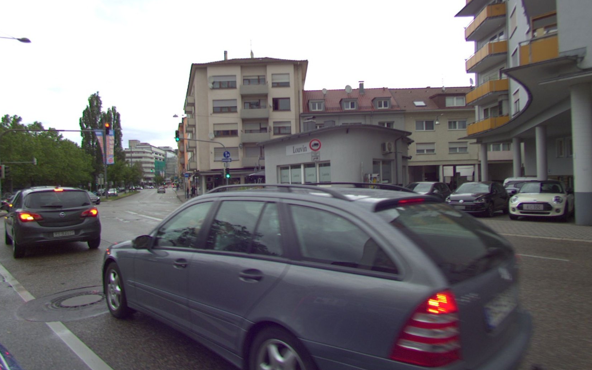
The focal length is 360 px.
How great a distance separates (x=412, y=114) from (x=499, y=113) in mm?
16193

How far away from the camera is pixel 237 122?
4305 centimetres

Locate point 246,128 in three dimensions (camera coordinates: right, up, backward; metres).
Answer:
(-6.15, 6.82, -43.69)

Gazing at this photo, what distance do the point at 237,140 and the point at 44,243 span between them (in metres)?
36.3

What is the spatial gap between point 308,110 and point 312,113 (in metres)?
0.84

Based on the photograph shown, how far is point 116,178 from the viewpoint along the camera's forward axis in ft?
186

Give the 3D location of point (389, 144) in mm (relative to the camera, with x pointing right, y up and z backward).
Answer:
(5119, 2147, -19754)

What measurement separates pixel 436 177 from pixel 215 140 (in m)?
29.6

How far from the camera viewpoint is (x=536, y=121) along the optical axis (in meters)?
20.5

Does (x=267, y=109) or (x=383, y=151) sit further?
(x=267, y=109)

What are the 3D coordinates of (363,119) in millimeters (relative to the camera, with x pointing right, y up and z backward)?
(8327, 7844, -43954)

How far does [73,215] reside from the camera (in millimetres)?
7756

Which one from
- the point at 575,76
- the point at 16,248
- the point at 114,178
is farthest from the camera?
the point at 114,178

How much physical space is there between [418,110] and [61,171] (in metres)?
70.4

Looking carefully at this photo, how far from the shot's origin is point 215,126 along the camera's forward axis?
141ft

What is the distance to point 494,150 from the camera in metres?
45.2

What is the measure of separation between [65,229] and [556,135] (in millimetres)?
31874

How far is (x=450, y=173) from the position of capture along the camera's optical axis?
62.5 m

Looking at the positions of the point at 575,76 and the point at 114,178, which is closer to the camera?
the point at 575,76

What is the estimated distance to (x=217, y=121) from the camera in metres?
42.9

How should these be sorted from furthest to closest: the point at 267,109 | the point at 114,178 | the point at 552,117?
the point at 114,178 → the point at 267,109 → the point at 552,117

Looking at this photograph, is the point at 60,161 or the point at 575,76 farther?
the point at 60,161

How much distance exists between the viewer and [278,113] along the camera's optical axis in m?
43.3
